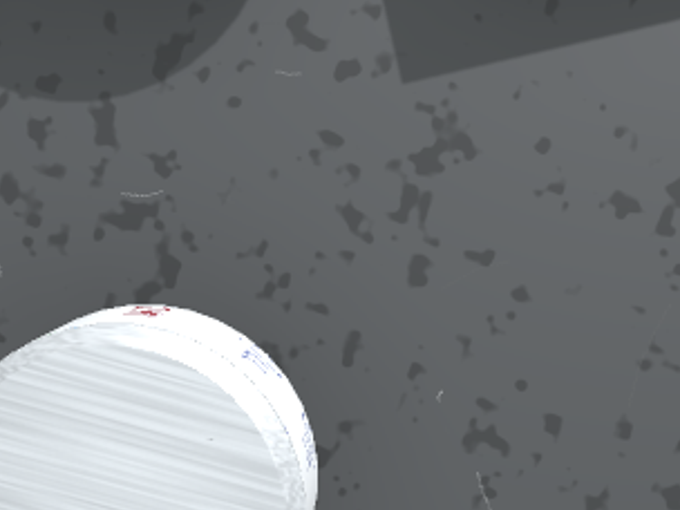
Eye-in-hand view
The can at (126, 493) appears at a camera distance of 9.2 in.
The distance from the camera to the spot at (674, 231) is 9.9 in.
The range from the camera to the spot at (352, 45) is 9.9 in.
